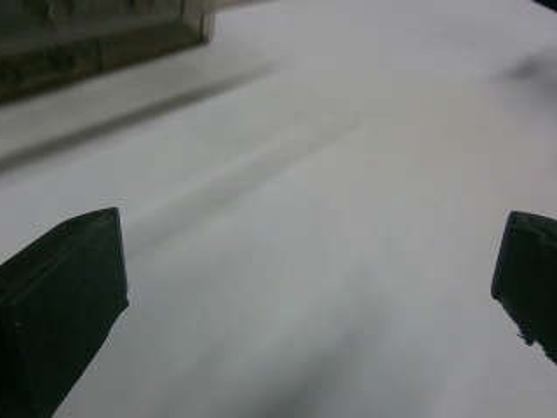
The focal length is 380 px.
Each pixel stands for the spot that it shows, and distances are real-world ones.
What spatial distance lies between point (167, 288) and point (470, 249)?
14.9cm

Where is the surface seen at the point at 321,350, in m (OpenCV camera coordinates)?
(0.016, 0.054, 0.143)

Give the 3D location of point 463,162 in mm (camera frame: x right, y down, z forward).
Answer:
(117, -29, 238)

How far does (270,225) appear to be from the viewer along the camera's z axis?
0.574 feet

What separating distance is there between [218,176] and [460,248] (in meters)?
0.13

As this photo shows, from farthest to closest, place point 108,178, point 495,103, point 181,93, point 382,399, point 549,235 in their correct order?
point 495,103 > point 181,93 > point 108,178 > point 382,399 > point 549,235

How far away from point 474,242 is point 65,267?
0.19 meters

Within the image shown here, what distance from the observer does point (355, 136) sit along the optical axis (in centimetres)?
23.1

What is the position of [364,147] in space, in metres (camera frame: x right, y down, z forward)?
(0.051, -0.037, 0.226)

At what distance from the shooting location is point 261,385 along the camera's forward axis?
131 mm

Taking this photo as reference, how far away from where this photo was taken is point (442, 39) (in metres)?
0.35

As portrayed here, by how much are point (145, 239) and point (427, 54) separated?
0.29m

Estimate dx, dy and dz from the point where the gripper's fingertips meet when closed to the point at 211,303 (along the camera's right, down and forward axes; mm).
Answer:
(-34, 29, 32)

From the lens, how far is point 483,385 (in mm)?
148

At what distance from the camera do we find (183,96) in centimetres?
22.1

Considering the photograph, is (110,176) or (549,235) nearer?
(549,235)

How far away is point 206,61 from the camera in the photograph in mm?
248

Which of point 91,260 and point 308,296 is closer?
point 91,260

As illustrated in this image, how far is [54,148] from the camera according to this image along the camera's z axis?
0.18m

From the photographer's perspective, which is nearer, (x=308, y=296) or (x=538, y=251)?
(x=538, y=251)

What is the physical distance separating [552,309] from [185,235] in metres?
0.13

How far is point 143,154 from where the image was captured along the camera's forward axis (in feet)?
0.61

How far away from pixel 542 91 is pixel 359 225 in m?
0.26

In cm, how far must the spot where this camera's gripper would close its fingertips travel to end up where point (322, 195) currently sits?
8.3

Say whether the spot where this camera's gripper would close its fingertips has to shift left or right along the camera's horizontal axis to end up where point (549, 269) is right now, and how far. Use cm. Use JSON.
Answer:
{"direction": "right", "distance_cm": 4.4}

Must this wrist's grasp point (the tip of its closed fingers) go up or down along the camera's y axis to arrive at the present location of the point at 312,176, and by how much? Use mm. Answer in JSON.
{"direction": "up", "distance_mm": 25}

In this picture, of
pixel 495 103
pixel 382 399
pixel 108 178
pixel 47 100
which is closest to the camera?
pixel 382 399
